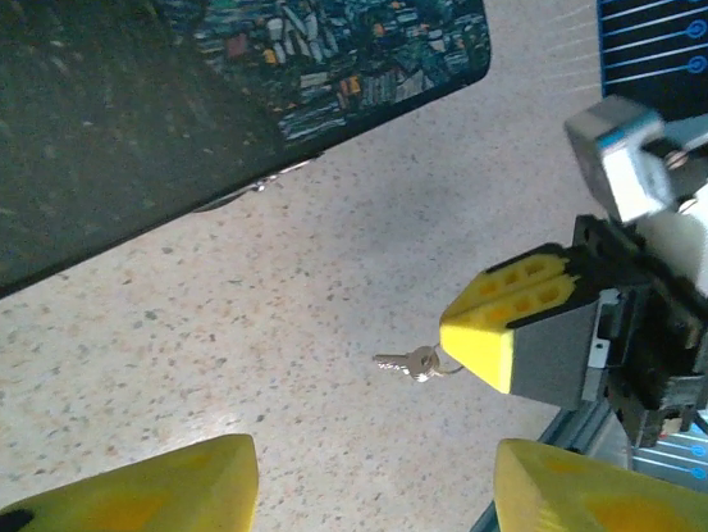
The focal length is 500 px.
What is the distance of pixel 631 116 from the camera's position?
18.2 centimetres

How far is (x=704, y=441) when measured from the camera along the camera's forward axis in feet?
2.128

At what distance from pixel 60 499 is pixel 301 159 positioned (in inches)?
3.87

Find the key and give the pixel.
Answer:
[406,362]

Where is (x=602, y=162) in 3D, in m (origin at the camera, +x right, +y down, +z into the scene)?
(0.093, -0.039, 0.184)

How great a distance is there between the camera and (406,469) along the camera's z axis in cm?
32.1

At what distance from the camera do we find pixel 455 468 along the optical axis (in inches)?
14.35

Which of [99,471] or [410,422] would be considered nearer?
[99,471]

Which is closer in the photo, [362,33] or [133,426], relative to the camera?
[362,33]

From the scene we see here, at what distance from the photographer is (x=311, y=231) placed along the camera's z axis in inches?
10.09

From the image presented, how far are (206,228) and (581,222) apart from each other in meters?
0.182

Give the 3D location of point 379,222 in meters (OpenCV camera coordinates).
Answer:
(0.015, -0.025, 0.295)

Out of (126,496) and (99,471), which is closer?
(126,496)

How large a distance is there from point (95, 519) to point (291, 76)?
0.366ft

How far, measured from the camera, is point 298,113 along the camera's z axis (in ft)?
0.453

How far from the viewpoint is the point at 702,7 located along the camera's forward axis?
53.6cm

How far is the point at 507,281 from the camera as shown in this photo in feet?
0.766

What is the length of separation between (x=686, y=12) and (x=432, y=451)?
1.824 ft
